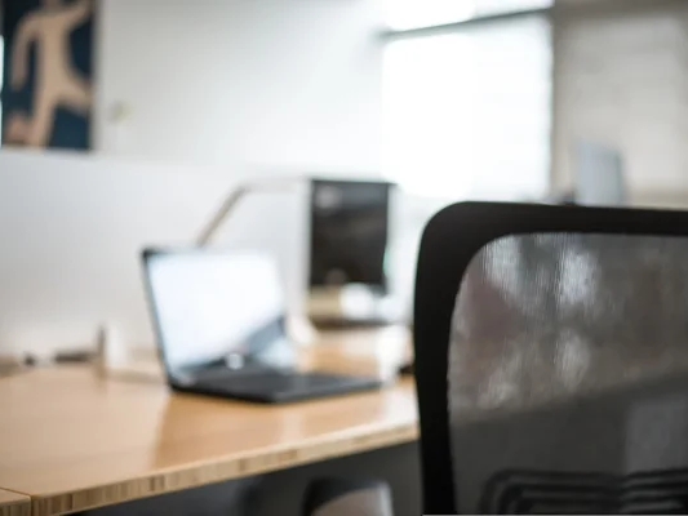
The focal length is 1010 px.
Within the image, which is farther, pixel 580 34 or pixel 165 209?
pixel 580 34

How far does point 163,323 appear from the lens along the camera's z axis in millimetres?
1769

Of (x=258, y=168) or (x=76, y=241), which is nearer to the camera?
(x=76, y=241)

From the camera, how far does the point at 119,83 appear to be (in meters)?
4.33

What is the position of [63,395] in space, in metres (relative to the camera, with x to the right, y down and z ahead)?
(-0.45, 0.22, 1.65)

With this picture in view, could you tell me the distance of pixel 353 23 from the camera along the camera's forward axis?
5250 mm

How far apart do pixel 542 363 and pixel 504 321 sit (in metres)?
0.06

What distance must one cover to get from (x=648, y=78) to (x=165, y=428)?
11.4ft

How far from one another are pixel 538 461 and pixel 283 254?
1518mm

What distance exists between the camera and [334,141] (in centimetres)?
508

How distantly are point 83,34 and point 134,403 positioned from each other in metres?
3.03

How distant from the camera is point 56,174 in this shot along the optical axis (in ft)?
6.70

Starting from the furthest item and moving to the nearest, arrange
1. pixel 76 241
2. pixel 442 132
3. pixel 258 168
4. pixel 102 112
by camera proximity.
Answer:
pixel 442 132, pixel 102 112, pixel 258 168, pixel 76 241

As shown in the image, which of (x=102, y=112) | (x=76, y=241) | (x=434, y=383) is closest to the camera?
(x=434, y=383)

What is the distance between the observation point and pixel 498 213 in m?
1.00

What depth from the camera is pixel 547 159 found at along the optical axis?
4690 mm

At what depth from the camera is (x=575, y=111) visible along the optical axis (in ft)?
15.0

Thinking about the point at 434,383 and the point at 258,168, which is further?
the point at 258,168

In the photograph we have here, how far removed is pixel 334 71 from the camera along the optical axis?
16.8 feet

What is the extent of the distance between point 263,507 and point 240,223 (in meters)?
0.84

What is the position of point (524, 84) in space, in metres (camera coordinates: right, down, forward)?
(0.86, -0.82, 4.81)

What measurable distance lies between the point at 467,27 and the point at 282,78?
96cm

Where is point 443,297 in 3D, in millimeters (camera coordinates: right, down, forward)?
(100, 40, 1024)
